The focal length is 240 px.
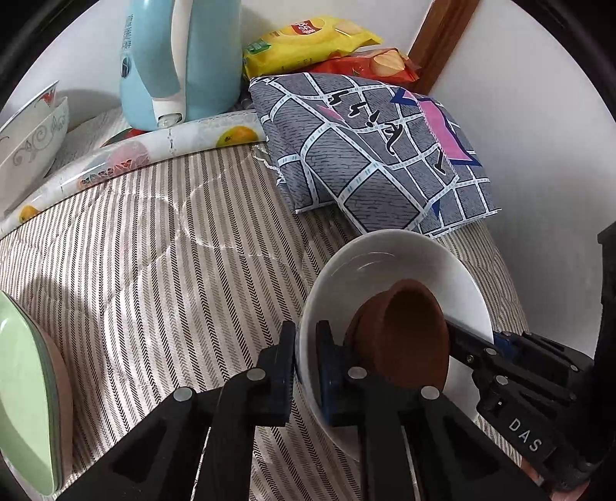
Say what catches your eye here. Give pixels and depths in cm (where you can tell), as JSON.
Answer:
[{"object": "white bowl", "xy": [389, 262], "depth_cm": 12.9}, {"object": "brown saucer", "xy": [408, 339], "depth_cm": 11.7}, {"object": "light blue kettle", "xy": [177, 62]}, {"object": "rolled fruit-print mat", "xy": [127, 158], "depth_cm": 14.7}, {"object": "green plate", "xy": [23, 385]}, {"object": "folded grey checked cloth", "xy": [370, 150], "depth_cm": 14.5}]

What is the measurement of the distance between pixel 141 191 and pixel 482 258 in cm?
36.0

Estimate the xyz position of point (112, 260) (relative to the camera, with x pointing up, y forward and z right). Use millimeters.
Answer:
(5, 133, -141)

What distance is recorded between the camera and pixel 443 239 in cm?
21.4

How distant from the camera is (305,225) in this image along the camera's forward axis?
0.591ft

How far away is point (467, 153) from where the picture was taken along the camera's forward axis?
0.23 m

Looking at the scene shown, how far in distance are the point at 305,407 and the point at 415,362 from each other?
70mm

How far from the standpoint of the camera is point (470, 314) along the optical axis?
0.12 metres

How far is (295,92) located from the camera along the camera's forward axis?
5.94 inches

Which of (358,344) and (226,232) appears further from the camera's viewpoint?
(226,232)

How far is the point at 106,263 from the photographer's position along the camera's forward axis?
130 mm

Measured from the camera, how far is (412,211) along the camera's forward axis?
129 millimetres

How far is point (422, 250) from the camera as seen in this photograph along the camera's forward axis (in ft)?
0.41

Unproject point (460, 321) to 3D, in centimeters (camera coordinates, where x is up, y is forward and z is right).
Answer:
(-3.5, 12.6, 10.1)

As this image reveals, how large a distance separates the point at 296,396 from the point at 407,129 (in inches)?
10.11

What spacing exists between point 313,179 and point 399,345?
0.423ft

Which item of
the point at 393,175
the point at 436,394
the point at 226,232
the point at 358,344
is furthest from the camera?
the point at 226,232

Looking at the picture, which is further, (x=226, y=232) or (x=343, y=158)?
(x=226, y=232)
